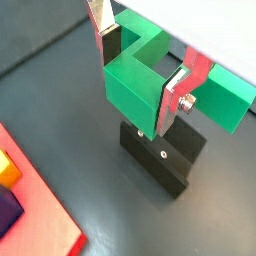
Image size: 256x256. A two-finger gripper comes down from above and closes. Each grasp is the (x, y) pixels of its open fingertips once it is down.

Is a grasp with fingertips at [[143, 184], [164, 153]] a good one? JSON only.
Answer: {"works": true}

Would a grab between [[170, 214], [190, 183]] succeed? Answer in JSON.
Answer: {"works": false, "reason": "off_balance"}

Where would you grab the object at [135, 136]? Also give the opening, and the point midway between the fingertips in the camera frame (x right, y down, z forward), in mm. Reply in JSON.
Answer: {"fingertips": [[147, 189], [151, 141]], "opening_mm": 65, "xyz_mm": [40, 42, 255]}

